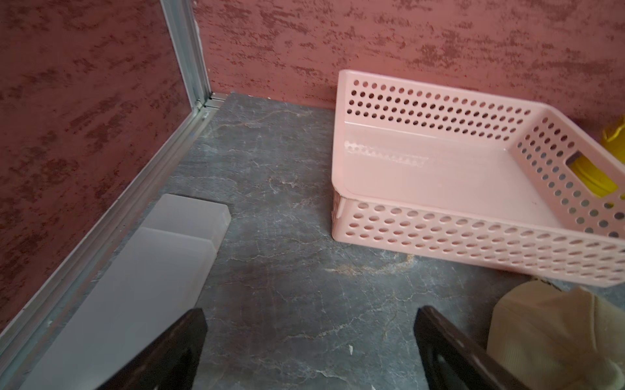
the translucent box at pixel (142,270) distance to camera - 182mm
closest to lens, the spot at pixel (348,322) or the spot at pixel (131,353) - The spot at pixel (131,353)
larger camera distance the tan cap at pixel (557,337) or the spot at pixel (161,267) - The spot at pixel (161,267)
